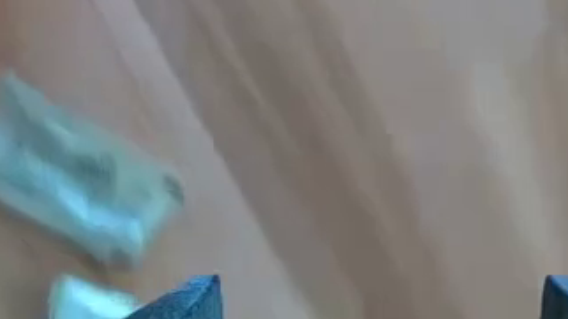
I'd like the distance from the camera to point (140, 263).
19.1 cm

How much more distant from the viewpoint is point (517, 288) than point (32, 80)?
3.8 cm

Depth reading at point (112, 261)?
18.9 cm

